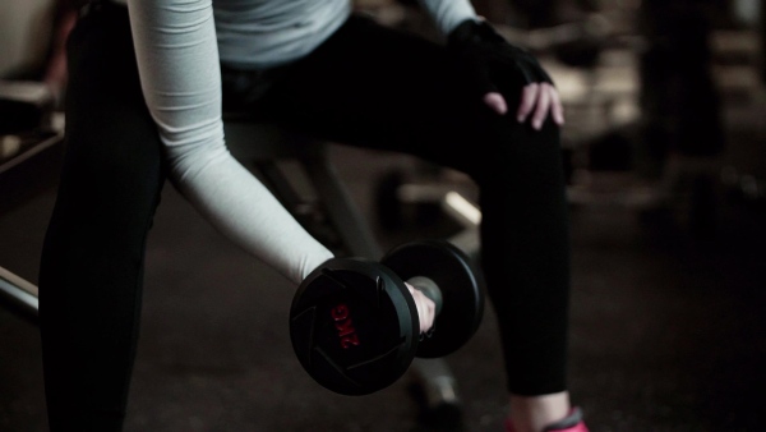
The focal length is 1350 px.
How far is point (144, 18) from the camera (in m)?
1.13
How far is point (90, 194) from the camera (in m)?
1.14
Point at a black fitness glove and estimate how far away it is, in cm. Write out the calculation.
Pixel: (493, 59)
Opposite edges: (448, 35), (552, 83)
Apparent size = sqrt((552 - 448)^2 + (83 - 35)^2) = 115 px
Actual size ≈ 11.0 cm
Depth = focal length * actual size / apparent size = 1350 * 11.0 / 115 = 129.1 cm
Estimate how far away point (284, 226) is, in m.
1.17
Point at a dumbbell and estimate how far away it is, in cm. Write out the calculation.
Pixel: (382, 315)
Opposite edges: (295, 350), (479, 276)
Apparent size = sqrt((479 - 295)^2 + (350 - 276)^2) = 198 px
Actual size ≈ 16.3 cm
Depth = focal length * actual size / apparent size = 1350 * 16.3 / 198 = 111.1 cm
